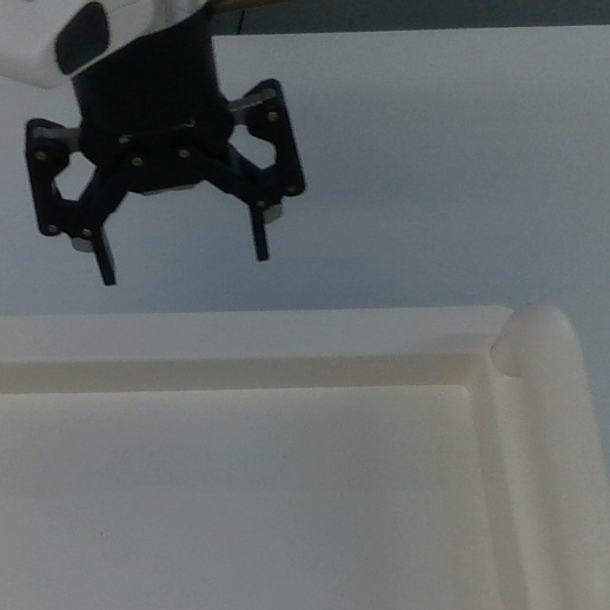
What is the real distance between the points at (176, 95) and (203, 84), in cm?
1.7
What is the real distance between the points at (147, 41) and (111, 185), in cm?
9.3
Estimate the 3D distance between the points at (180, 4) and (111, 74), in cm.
4.9
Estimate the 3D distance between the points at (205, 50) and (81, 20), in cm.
8.1
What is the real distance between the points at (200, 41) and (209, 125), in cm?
5.5
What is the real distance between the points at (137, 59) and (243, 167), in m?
0.106
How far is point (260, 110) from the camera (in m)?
0.552
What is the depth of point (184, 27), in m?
0.495
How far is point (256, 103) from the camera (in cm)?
55.0
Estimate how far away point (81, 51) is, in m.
0.452
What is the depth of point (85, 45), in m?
0.452
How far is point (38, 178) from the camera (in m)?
0.562
